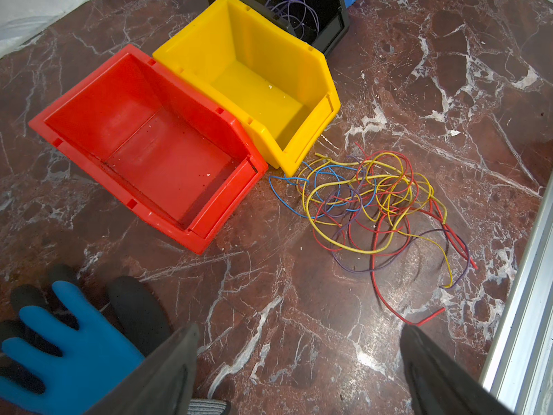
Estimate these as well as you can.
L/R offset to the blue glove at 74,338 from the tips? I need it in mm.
202 mm to the left

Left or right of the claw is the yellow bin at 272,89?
Left

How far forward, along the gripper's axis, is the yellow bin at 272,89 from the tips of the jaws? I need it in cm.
30.9 cm

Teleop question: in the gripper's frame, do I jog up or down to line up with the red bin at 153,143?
Up

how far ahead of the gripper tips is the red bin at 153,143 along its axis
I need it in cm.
23.6 cm

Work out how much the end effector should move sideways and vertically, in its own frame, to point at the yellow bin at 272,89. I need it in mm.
37 mm to the left and 77 mm up

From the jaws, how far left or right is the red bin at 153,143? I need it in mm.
184 mm to the left

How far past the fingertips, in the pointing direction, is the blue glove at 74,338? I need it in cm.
7.5 cm

